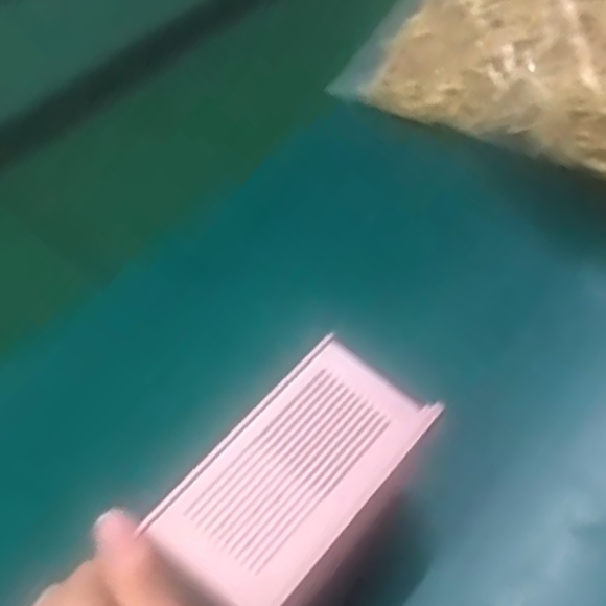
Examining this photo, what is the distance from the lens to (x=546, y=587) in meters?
0.341

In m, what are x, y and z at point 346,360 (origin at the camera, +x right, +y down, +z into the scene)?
(0.018, 0.023, 0.300)

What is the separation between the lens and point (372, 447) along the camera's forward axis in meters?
0.285

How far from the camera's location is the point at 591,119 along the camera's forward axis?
433 mm

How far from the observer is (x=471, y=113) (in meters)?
0.519

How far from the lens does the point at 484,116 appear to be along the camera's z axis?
508mm

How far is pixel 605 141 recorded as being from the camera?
437 mm

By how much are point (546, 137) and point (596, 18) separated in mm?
73

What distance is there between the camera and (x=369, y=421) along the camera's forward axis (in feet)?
0.950

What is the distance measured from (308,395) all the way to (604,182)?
0.269m

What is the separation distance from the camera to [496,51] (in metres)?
0.477

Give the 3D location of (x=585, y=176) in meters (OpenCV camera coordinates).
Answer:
(0.179, -0.081, 0.462)

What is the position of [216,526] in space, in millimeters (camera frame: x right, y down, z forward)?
(-29, 79, 268)

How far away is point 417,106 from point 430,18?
0.193 ft

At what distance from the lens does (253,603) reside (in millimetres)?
256
